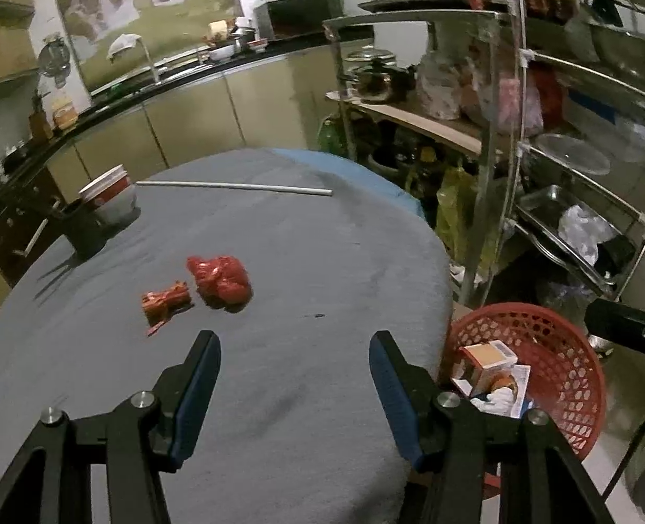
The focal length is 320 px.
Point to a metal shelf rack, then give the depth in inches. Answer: (518,80), 17.2 in
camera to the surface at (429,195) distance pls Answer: 36.8 in
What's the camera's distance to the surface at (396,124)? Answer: 49.1 in
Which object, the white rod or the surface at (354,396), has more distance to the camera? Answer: the white rod
